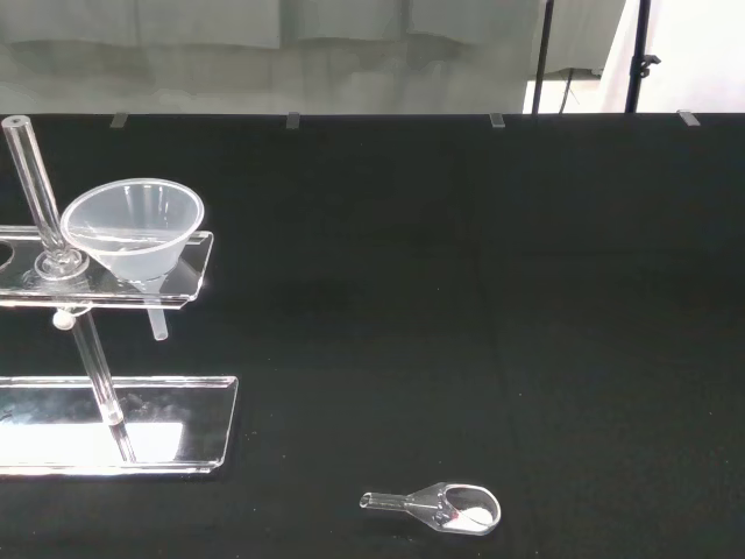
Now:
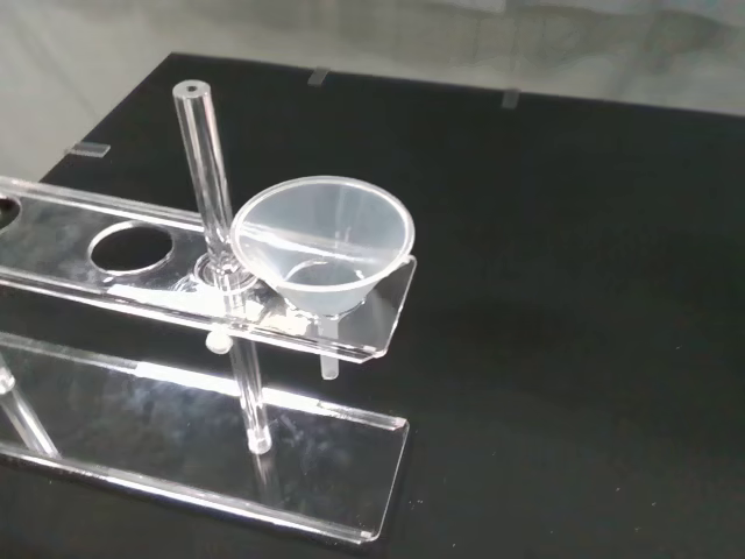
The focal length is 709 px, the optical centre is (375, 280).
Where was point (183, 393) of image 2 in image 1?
[37, 393]
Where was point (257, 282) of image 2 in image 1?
[88, 265]
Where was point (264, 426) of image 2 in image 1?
[114, 401]
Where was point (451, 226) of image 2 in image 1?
[256, 228]
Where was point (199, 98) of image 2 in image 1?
[22, 127]
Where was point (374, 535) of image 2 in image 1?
[219, 461]
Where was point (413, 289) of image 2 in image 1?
[230, 280]
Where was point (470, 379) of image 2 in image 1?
[285, 339]
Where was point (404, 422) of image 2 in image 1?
[234, 378]
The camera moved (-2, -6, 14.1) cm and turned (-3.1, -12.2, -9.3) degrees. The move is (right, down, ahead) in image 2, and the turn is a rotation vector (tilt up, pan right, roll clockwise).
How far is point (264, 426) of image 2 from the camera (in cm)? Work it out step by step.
In image 1: (114, 401)
Lens distortion: small
Without the rotation = (114, 401) rotated by (3.1, 12.2, 9.3) degrees = (264, 327)
Disparity in y = 327 - 426 = -99 px
Pixels from centre = 327 - 280 = 47 px
Depth = (focal length · move down - pixels from centre · move ahead) / disparity = (709 · (-6) - 47 · 14.1) / (-99) = (-4254 - 662.7) / (-99) = -4916.7 / (-99) = 49.7 cm
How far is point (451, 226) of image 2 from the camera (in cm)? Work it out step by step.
In image 1: (256, 228)
Lens distortion: small
Without the rotation = (256, 228) rotated by (3.1, 12.2, 9.3) degrees = (420, 184)
Disparity in y = 184 - 226 = -42 px
Pixels from centre = 184 - 280 = -96 px
Depth = (focal length · move down - pixels from centre · move ahead) / disparity = (709 · (-6) - (-96) · 14.1) / (-42) = (-4254 - (-1353.6)) / (-42) = -2900.4 / (-42) = 69.1 cm
